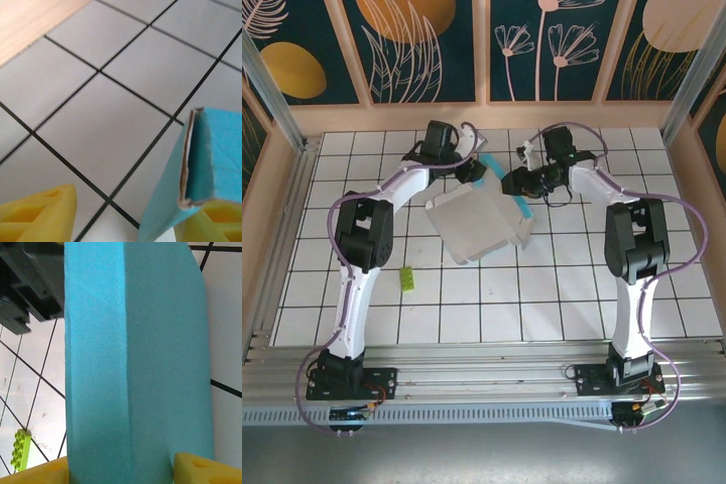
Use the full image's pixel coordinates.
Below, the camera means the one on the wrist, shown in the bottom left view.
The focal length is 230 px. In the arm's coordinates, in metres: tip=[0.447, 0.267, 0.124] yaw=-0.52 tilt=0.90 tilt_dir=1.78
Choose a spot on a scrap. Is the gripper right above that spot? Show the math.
Scrap: at (21, 449)
Where the gripper would land: (208, 444)
Gap right in the image ≈ -0.308 m
Gap up in the image ≈ -0.026 m
Image right, in the arm's axes = (cos(yaw), sin(yaw)) = (cos(-0.52), sin(-0.52)) = (0.868, -0.497)
Image up, in the arm's axes = (-sin(yaw), cos(yaw)) = (0.497, 0.868)
Move = gap right * image right + gap up * image up = -0.308 * (0.868, -0.497) + (-0.026) * (0.497, 0.868) = (-0.280, 0.131) m
Target = tip + move = (0.447, 0.267) + (-0.280, 0.131) = (0.167, 0.398) m
Distance to move = sqrt((-0.280)^2 + 0.131^2) = 0.309 m
Lined up (within 0.02 m)? 0.309 >= 0.02, so no
